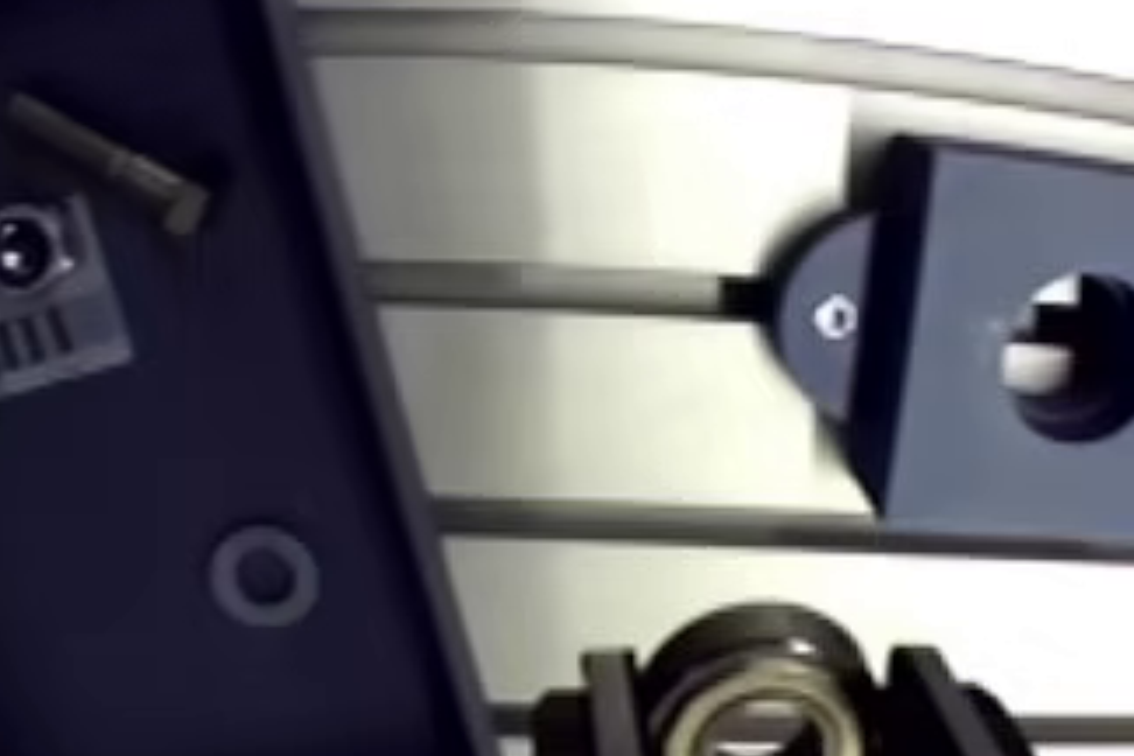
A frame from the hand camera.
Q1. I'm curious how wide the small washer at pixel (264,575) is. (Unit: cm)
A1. 2.4

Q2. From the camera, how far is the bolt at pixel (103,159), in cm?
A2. 23.4

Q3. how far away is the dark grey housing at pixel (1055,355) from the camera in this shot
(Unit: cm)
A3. 26.7

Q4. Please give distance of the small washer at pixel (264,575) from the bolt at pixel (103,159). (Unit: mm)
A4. 94

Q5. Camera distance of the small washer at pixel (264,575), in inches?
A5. 11.1

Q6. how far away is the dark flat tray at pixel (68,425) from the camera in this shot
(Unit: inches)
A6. 10.5

